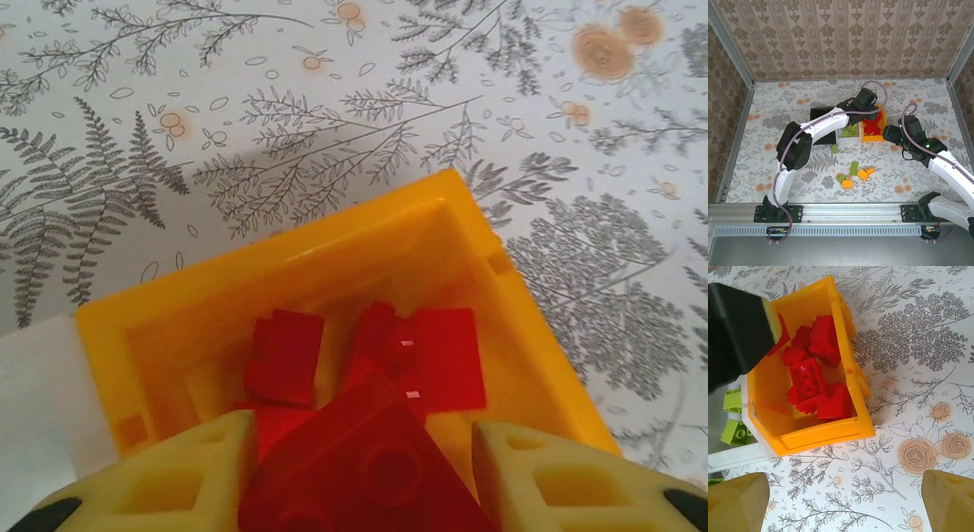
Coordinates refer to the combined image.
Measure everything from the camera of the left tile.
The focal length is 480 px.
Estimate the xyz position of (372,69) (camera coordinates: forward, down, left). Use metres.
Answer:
(0.258, -0.106, -0.010)

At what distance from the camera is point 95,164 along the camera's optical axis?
0.218m

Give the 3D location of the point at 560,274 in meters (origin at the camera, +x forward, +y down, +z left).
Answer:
(0.239, 0.004, -0.103)

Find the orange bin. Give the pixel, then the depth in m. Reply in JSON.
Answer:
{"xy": [513, 307], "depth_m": 0.144}

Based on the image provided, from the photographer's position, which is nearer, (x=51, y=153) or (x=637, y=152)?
(x=51, y=153)

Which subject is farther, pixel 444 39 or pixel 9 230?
pixel 444 39

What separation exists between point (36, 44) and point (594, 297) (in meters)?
0.300

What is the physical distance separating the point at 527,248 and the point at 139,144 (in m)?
0.195

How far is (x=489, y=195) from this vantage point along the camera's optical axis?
24.6 cm

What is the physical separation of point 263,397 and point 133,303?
60mm

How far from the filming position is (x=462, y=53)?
27.2 cm

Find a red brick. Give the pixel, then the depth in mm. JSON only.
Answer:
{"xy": [389, 492], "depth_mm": 77}

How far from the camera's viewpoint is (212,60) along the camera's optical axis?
9.61 inches

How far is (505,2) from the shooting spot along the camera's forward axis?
0.950 feet

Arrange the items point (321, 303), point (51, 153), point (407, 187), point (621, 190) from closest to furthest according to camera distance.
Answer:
point (407, 187) < point (321, 303) < point (51, 153) < point (621, 190)

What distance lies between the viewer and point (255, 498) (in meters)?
0.073

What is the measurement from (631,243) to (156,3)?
27.9 centimetres

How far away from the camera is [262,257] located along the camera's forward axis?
0.445 ft

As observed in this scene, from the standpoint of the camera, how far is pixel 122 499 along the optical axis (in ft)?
0.213
